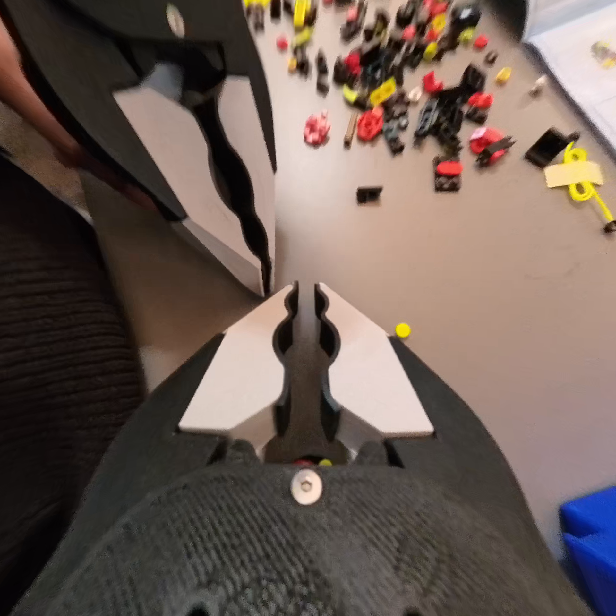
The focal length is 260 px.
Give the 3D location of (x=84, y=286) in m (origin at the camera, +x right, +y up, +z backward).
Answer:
(-0.125, 0.012, -0.145)

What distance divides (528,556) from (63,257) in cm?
21.3

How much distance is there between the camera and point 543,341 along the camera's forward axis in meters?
0.15

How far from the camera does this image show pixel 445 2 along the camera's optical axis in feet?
0.65

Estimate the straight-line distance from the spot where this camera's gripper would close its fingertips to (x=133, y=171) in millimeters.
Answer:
94

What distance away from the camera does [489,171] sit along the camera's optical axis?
17.5 cm

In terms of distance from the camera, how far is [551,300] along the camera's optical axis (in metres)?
0.15

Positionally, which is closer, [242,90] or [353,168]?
[242,90]

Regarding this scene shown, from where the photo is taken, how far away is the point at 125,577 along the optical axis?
3.9 centimetres

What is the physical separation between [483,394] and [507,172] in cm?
14.7

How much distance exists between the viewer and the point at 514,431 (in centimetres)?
14.1

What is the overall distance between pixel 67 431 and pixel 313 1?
32.9cm

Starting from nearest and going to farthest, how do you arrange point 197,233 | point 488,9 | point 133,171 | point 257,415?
point 257,415 → point 133,171 → point 197,233 → point 488,9

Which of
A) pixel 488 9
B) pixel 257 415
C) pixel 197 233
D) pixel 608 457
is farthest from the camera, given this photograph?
pixel 488 9

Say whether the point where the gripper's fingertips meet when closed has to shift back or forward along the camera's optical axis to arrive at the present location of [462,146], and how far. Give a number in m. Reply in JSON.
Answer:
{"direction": "forward", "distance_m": 0.019}

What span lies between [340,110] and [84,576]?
0.25 metres

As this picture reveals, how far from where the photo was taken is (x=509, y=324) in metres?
0.15

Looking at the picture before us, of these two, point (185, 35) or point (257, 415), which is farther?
point (185, 35)

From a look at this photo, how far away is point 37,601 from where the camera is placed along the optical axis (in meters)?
0.04

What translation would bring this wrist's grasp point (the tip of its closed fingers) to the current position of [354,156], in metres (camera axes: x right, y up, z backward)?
(0.033, 0.092, -0.030)

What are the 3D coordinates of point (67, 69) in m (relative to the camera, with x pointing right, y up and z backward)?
(-0.067, 0.067, -0.072)

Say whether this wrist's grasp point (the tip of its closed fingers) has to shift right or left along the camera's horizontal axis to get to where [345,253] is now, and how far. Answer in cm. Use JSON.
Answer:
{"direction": "right", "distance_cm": 2.4}

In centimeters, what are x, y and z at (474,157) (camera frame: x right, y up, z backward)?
(11.4, 10.3, -17.7)

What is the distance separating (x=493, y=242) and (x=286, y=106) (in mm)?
176

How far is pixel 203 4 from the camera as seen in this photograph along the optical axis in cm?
9.4

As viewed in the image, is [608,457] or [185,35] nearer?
[185,35]

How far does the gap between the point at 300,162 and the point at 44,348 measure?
18.2 centimetres
